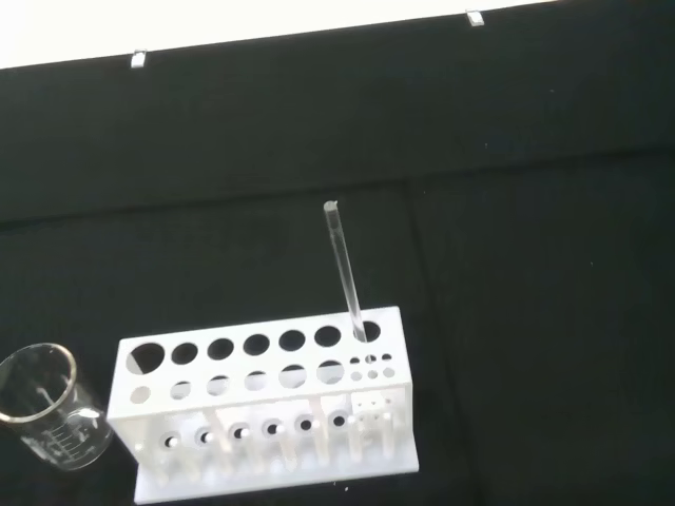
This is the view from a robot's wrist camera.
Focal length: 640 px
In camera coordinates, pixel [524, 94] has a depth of 0.839 m.
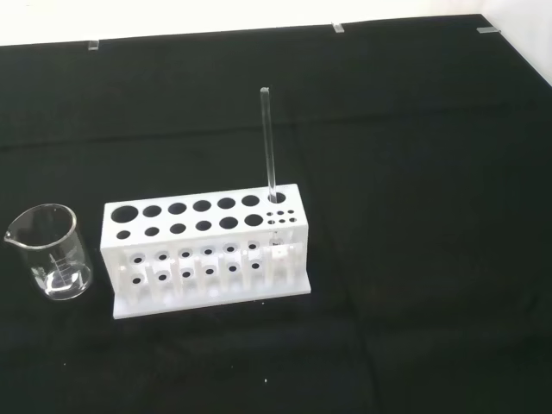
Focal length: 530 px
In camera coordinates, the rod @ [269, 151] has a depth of 0.556 m.
